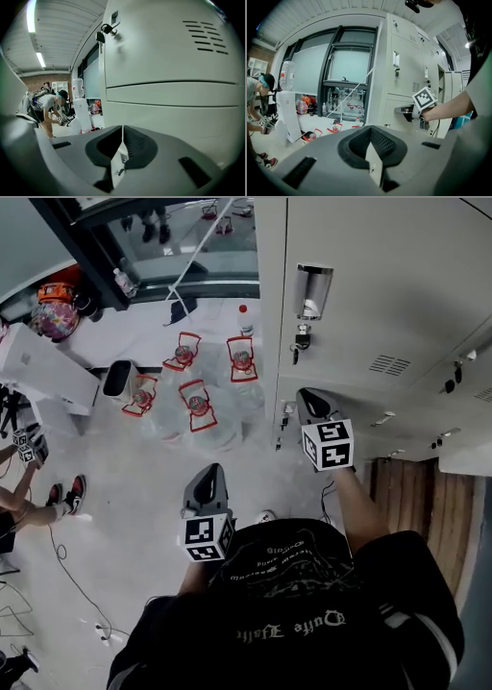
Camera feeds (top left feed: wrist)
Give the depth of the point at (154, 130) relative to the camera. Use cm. 8.1 cm
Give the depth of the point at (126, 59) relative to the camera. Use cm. 8.8 cm
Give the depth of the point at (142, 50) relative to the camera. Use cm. 7.0 cm
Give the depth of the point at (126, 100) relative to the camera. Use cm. 10.1 cm
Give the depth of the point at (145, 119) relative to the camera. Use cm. 8.2 cm
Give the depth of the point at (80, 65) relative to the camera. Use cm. 235.3 cm
